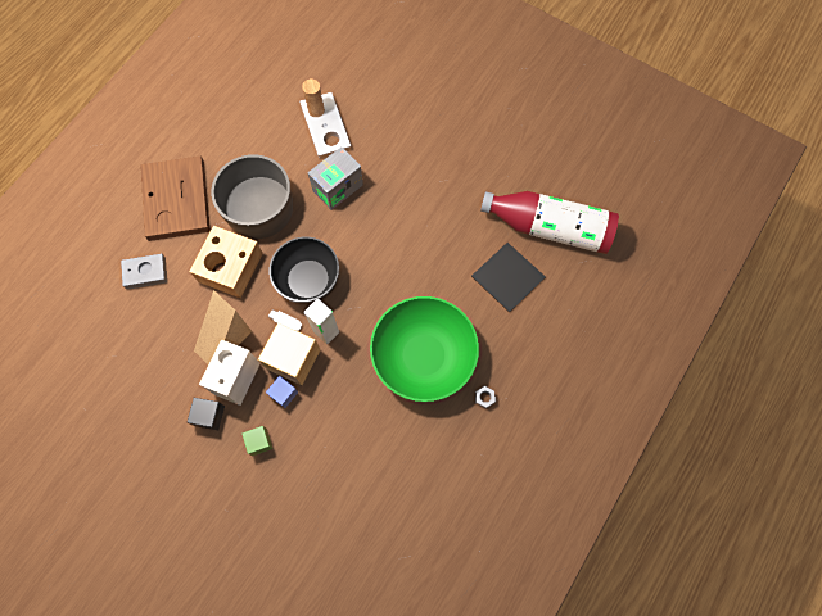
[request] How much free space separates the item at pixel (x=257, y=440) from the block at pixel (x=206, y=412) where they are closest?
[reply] about 4.0 centimetres
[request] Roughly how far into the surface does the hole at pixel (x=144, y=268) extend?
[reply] about 0.9 centimetres
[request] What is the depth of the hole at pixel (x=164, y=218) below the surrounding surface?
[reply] about 0.4 centimetres
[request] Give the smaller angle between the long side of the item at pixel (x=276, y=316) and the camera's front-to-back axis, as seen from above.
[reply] about 64°
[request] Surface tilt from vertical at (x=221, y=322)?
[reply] about 37°
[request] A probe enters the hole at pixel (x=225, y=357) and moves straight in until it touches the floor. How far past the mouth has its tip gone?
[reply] about 1.7 centimetres
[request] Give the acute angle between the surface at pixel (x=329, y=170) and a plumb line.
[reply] about 90°
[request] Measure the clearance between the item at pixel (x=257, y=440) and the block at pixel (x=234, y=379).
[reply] about 4.4 centimetres
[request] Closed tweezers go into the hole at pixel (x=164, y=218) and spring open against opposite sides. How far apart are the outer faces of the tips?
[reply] about 2.5 centimetres
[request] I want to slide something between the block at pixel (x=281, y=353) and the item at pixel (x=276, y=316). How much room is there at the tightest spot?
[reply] about 0.8 centimetres
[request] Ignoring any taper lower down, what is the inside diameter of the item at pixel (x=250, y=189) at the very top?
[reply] about 10.6 centimetres
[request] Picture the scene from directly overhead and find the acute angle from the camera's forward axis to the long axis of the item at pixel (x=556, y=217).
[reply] about 75°
